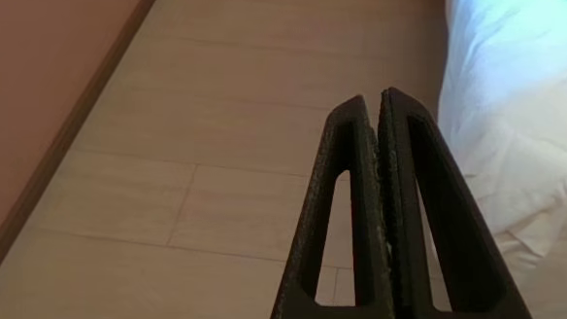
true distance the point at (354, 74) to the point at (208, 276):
0.59 meters
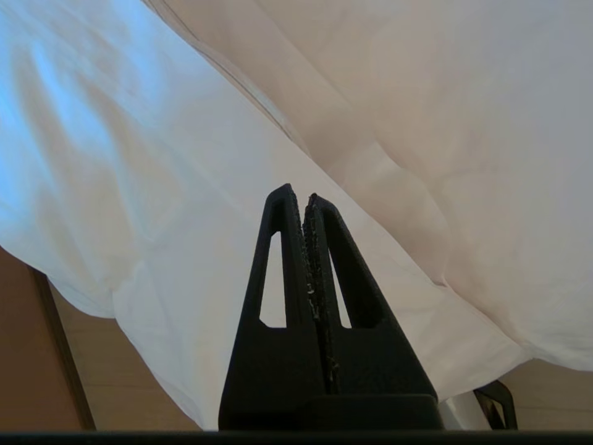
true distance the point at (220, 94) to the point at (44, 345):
1.25 meters
